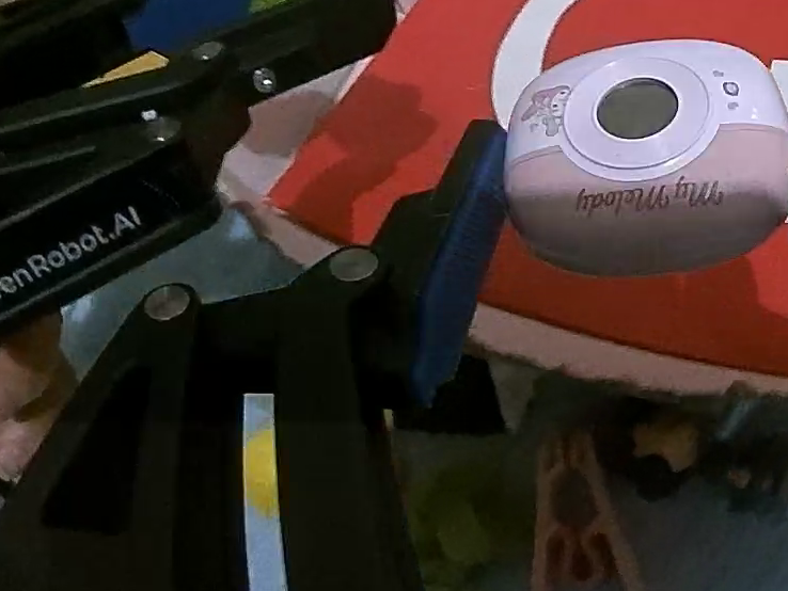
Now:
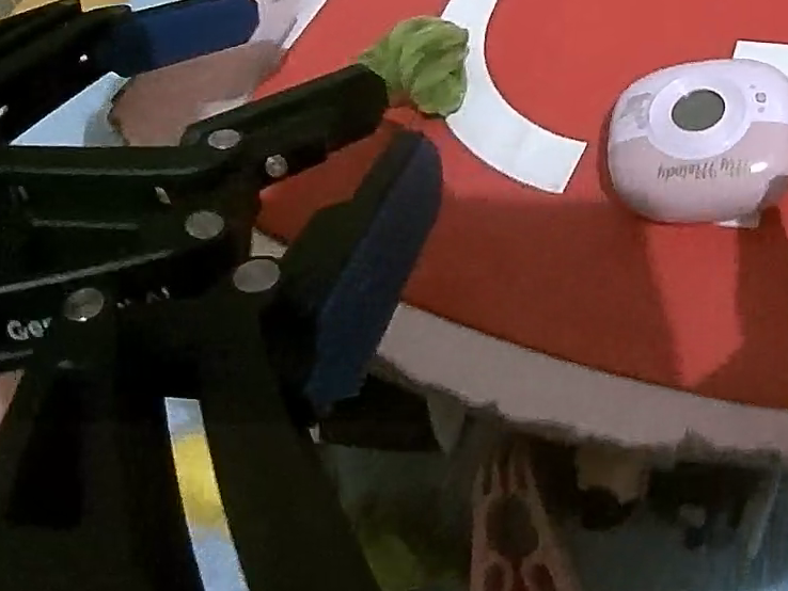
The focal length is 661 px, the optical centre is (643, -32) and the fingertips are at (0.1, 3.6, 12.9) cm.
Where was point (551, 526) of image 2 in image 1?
[609, 497]
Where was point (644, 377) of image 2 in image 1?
[668, 351]
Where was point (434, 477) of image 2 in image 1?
[501, 454]
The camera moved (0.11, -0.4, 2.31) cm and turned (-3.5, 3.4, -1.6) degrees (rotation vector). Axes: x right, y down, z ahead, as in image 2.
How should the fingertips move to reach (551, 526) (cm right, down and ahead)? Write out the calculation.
Match in image 1: (609, 497)
Lens distortion: too large to triangulate
Depth by eye ≈ 10.8 cm
Right of the camera ≈ -2.1 cm
Down from the camera ≈ 12.6 cm
From the fingertips = (right, down, depth) − fingertips = (-2.1, 12.6, 10.8) − (0.1, 3.6, 12.9) = (-2.2, 9.0, -2.1) cm
Between the fingers? no
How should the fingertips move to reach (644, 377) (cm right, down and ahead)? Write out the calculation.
Match in image 1: (668, 351)
Lens distortion: large, but it has little effect on this depth
Corrected for the turn = (668, 351) rotated by (3.5, -3.4, 1.6) degrees = (619, 299)
Disparity in y = 299 − 377 = -78 px
Pixels from centre = 299 − (-32) = 331 px
Depth = (focal length × move down − pixels from centre × move ahead) / disparity = (661 × (-0.4) − 331 × 2.31) / (-78) = (-264.4 − 764.61) / (-78) = -1029.01 / (-78) = 13.2 cm
Right of the camera ≈ 0.0 cm
Down from the camera ≈ 9.5 cm
From the fingertips = (right, down, depth) − fingertips = (0.0, 9.5, 13.2) − (0.1, 3.6, 12.9) = (-0.1, 5.9, 0.3) cm
Between the fingers? no
